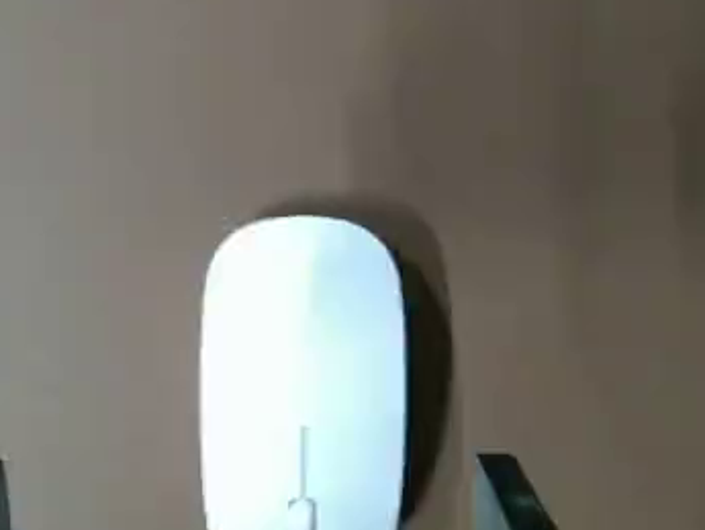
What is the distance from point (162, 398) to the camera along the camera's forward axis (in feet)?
0.807

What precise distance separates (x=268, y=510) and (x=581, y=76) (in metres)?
0.158

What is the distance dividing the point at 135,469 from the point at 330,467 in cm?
6.4

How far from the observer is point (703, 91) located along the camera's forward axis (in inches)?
9.50

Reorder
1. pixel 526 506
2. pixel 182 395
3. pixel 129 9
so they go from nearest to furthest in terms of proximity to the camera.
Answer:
pixel 526 506 → pixel 129 9 → pixel 182 395

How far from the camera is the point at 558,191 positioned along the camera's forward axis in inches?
9.59

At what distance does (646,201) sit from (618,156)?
0.054 ft

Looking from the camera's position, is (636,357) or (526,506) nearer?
(526,506)

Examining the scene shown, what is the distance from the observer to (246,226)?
0.232m

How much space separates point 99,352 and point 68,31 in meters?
0.097

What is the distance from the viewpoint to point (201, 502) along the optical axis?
25.4 centimetres

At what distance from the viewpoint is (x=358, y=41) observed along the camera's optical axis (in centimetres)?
22.9

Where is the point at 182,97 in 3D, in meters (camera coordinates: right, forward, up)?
(-0.050, 0.228, 0.050)

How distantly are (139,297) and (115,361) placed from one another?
21 millimetres

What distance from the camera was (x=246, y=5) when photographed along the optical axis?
0.224 metres

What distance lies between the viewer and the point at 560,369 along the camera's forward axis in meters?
0.255

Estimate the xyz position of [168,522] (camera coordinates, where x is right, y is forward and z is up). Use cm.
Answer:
(-5.8, 25.4, -8.1)

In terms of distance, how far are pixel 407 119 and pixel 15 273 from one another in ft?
0.417

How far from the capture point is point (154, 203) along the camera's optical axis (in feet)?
0.766

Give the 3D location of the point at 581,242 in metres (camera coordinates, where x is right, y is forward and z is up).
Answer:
(0.069, 0.247, 0.007)

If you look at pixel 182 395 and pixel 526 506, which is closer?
pixel 526 506

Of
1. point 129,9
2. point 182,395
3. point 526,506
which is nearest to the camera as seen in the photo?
point 526,506

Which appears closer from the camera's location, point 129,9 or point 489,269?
point 129,9
